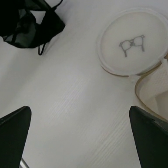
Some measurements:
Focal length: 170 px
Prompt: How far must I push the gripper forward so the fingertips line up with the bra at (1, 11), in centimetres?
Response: About 28 cm along the axis.

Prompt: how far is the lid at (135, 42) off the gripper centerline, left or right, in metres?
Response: It's 0.12 m right.

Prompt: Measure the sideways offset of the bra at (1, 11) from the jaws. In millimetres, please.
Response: Close to 174 mm left.

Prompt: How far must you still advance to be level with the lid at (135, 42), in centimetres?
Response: Approximately 23 cm.

